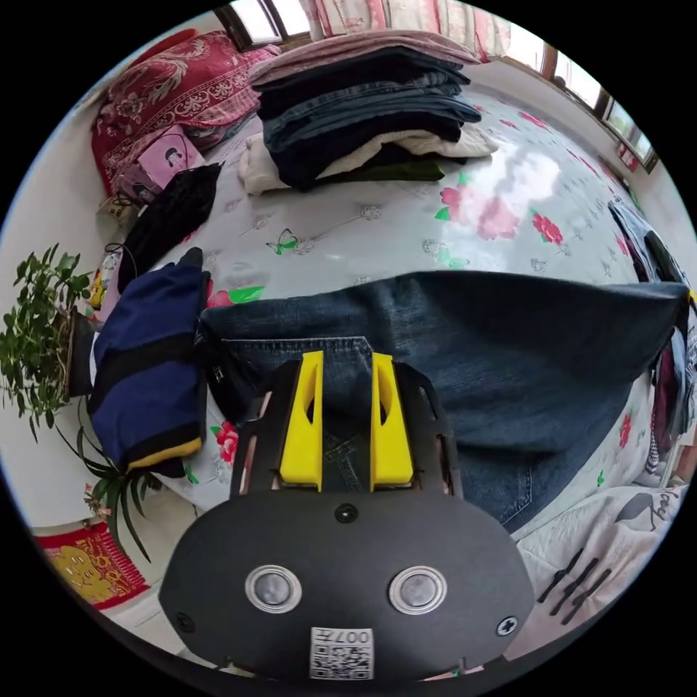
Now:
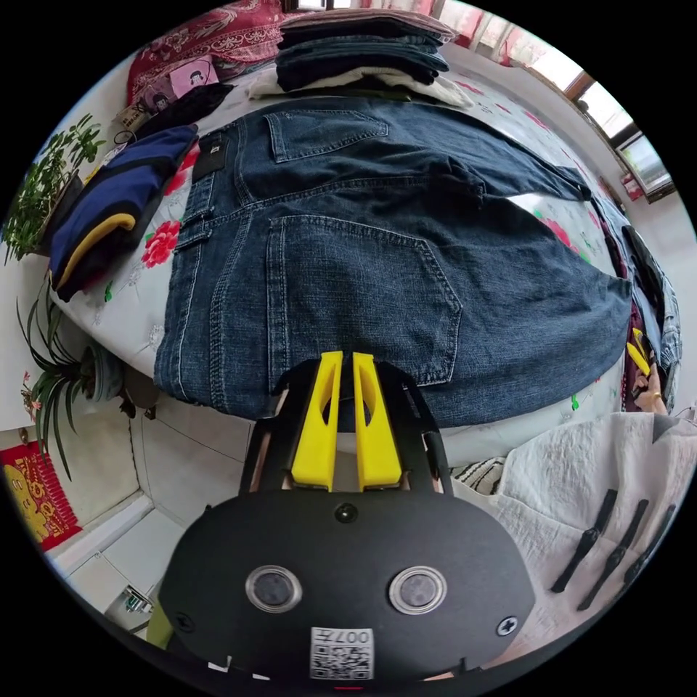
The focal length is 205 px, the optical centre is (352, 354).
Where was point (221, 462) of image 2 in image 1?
hidden
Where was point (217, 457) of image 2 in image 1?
hidden
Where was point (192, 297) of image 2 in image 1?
hidden
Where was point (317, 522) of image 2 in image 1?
on the gripper
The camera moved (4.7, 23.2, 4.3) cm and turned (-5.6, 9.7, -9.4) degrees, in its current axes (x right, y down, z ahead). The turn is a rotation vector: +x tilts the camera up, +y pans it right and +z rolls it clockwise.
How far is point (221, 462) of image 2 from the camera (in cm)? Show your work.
Same point in image 1: hidden, so can't triangulate
Depth by eye: about 101.7 cm
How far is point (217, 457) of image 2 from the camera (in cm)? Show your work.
Same point in image 1: hidden, so can't triangulate
Depth by eye: about 101.6 cm
